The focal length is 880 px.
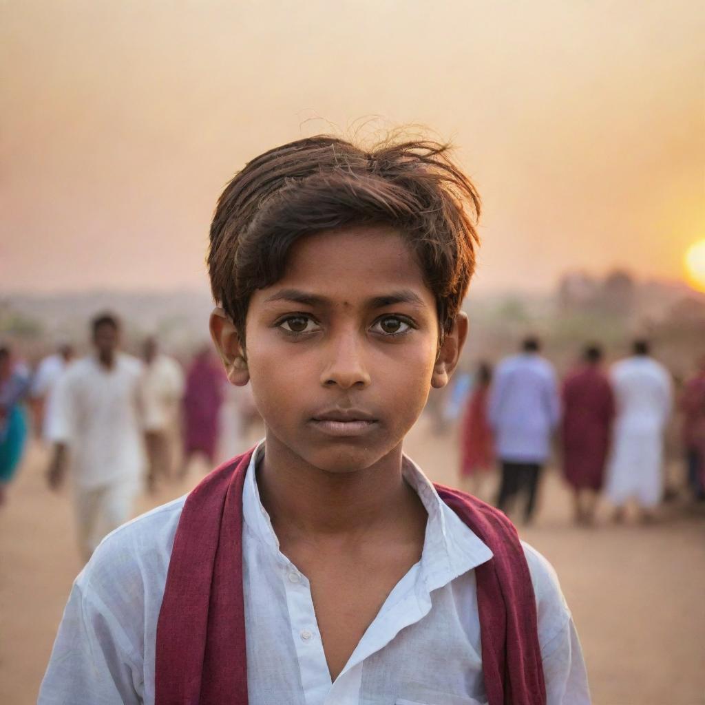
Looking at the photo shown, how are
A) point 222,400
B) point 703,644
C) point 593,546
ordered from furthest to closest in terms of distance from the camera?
1. point 222,400
2. point 593,546
3. point 703,644

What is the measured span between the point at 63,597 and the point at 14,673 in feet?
5.15

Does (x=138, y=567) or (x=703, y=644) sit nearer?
(x=138, y=567)

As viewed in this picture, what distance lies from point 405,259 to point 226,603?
688 mm

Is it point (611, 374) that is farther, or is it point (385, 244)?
point (611, 374)

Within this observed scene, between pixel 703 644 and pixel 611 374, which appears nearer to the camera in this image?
pixel 703 644

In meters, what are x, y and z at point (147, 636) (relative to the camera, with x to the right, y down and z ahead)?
(-0.35, 0.49, 1.51)

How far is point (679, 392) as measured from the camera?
13523mm

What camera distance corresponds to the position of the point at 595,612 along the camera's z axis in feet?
21.1

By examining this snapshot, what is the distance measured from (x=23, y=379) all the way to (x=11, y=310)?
70.6ft

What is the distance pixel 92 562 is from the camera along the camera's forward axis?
5.15 feet

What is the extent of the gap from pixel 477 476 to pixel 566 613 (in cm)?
964

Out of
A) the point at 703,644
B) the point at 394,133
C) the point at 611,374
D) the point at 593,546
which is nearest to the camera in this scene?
the point at 394,133

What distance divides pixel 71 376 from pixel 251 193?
5.12 metres

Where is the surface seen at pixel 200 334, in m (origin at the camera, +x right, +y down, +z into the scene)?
(-5.56, -0.64, 31.95)

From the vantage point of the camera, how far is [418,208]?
165 cm

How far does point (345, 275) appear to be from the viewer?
1.54 metres

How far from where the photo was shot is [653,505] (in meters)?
9.89

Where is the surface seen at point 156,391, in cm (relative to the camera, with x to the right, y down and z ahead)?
(-216, 43, 968)

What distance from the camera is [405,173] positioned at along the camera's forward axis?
170cm

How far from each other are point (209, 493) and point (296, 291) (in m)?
0.46

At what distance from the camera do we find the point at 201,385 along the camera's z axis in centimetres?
1205

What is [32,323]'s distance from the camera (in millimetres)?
27266
